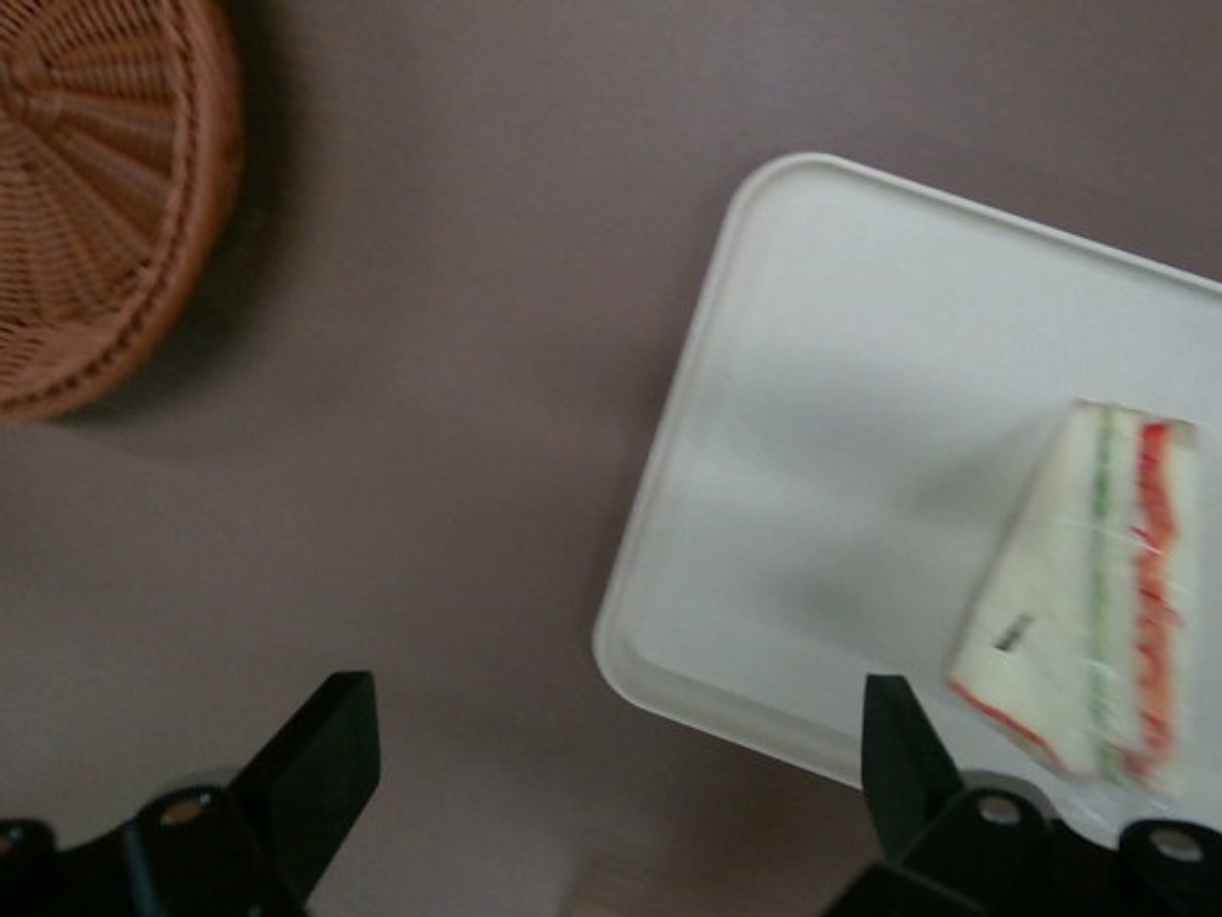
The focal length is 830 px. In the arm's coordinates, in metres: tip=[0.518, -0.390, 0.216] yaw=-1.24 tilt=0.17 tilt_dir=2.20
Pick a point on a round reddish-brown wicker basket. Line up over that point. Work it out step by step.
Round reddish-brown wicker basket: at (84, 156)
Where the gripper would land: (737, 435)
Offset right in the image ~ -0.296 m
Offset up in the image ~ 0.126 m
Image right, in the arm's axes = (cos(yaw), sin(yaw)) = (cos(-1.24), sin(-1.24)) = (0.325, -0.946)
Image up, in the arm's axes = (-sin(yaw), cos(yaw)) = (0.946, 0.325)
Move = offset right * image right + offset up * image up = -0.296 * (0.325, -0.946) + 0.126 * (0.946, 0.325) = (0.023, 0.321) m
Target = tip + move = (0.518, -0.390) + (0.023, 0.321) = (0.541, -0.069) m
Length of the move = sqrt(0.023**2 + 0.321**2) = 0.322 m
Lined up already (within 0.02 m)? 0.322 >= 0.02, so no
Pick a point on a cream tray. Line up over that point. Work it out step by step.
Cream tray: at (856, 429)
Where the gripper would land: (737, 435)
Offset right in the image ~ 0.052 m
Offset up in the image ~ 0.004 m
Image right, in the arm's axes = (cos(yaw), sin(yaw)) = (cos(-1.24), sin(-1.24)) = (0.325, -0.946)
Image up, in the arm's axes = (-sin(yaw), cos(yaw)) = (0.946, 0.325)
Move = offset right * image right + offset up * image up = 0.052 * (0.325, -0.946) + 0.004 * (0.946, 0.325) = (0.021, -0.048) m
Target = tip + move = (0.518, -0.390) + (0.021, -0.048) = (0.539, -0.438) m
Length of the move = sqrt(0.021**2 + (-0.048)**2) = 0.052 m
Lined up already (within 0.02 m)? 0.052 >= 0.02, so no
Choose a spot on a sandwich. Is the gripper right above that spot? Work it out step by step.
Sandwich: at (1088, 589)
Where the gripper would land: (737, 435)
Offset right in the image ~ 0.140 m
Offset up in the image ~ -0.046 m
Image right, in the arm's axes = (cos(yaw), sin(yaw)) = (cos(-1.24), sin(-1.24)) = (0.325, -0.946)
Image up, in the arm's axes = (-sin(yaw), cos(yaw)) = (0.946, 0.325)
Move = offset right * image right + offset up * image up = 0.140 * (0.325, -0.946) + (-0.046) * (0.946, 0.325) = (0.002, -0.147) m
Target = tip + move = (0.518, -0.390) + (0.002, -0.147) = (0.520, -0.537) m
Length of the move = sqrt(0.002**2 + (-0.147)**2) = 0.147 m
Lined up (within 0.02 m)? 0.147 >= 0.02, so no
